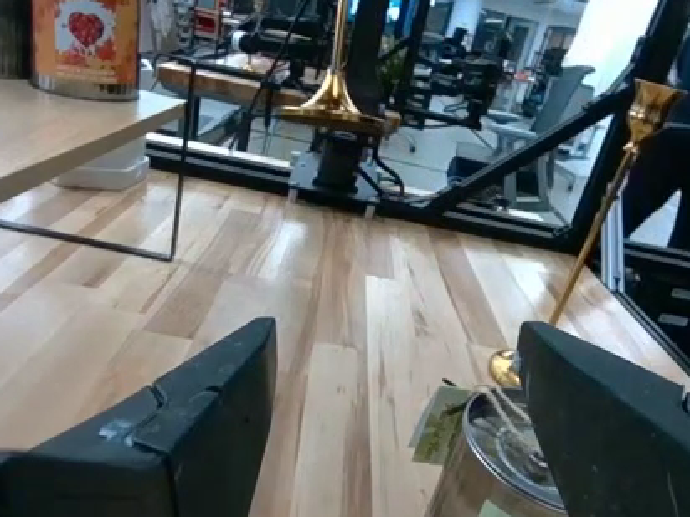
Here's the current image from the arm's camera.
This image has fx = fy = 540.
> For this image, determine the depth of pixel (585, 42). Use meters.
Pixel (585, 42) is at a depth of 3.186 m.
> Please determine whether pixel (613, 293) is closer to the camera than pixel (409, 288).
no
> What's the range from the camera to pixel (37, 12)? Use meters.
The range from the camera to pixel (37, 12) is 0.370 m.
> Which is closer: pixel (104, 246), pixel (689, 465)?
Of pixel (689, 465) and pixel (104, 246), the one nearer the lens is pixel (689, 465).
